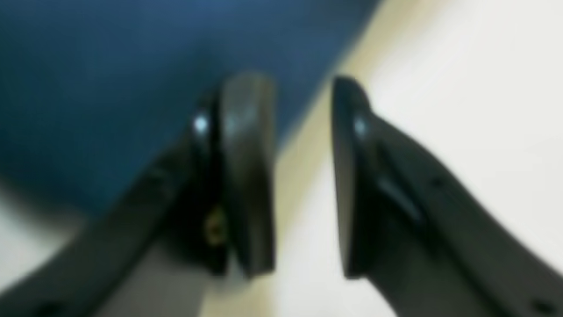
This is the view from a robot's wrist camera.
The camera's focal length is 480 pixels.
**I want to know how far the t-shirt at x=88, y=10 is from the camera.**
The t-shirt at x=88, y=10 sits about 8.2 inches away.

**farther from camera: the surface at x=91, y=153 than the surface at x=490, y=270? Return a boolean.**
True

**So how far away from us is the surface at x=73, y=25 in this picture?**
Around 8.2 inches.

